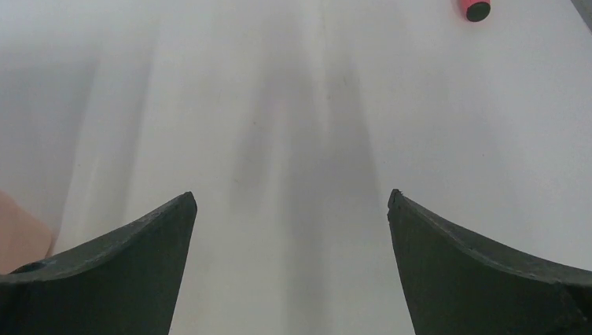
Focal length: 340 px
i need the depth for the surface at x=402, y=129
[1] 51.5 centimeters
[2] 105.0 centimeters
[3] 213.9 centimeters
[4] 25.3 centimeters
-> [4] 25.3 centimeters
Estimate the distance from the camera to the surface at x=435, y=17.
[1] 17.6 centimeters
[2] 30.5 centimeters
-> [2] 30.5 centimeters
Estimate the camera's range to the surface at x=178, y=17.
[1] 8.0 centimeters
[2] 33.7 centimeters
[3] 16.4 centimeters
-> [2] 33.7 centimeters
